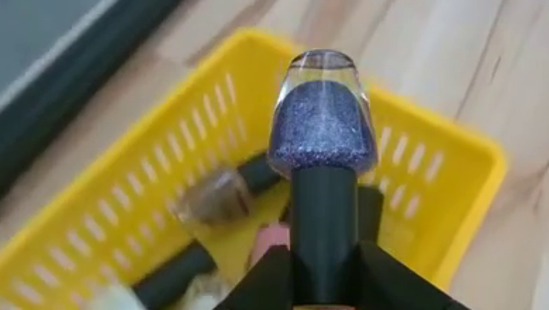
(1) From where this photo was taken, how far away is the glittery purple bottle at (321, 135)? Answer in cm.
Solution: 10.8
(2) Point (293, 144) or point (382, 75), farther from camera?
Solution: point (382, 75)
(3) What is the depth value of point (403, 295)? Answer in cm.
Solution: 7.5
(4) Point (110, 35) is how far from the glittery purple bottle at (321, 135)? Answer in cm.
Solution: 18.0
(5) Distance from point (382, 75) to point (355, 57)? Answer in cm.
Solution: 1.9
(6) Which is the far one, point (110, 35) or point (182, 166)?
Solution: point (110, 35)
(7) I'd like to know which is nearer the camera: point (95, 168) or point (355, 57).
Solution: point (95, 168)
